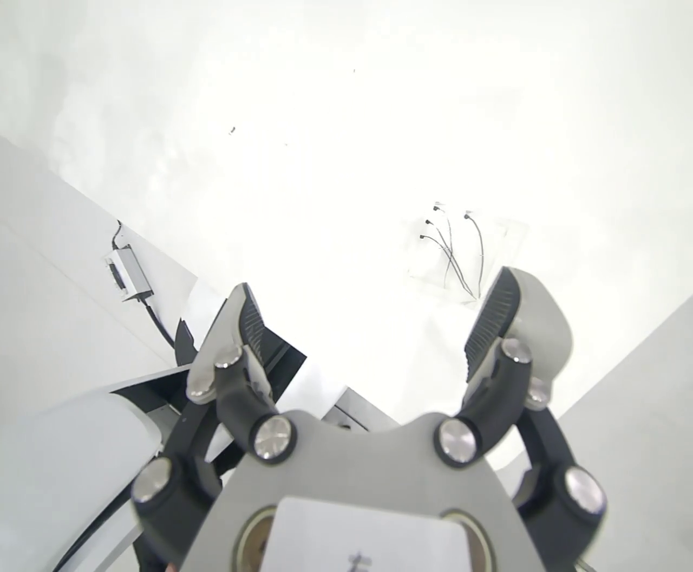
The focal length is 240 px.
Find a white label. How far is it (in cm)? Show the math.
Position in the image: (314, 535)
Opposite edges: (270, 534), (465, 534)
Size in the image = 465 − 270 = 195 px
True size ≈ 3.5 cm
Distance from the camera = focal length × true size ÷ size in the image = 240 × 3.5 ÷ 195 = 4.3 cm
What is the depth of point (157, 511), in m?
0.06
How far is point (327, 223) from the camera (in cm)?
30.1
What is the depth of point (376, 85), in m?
0.26
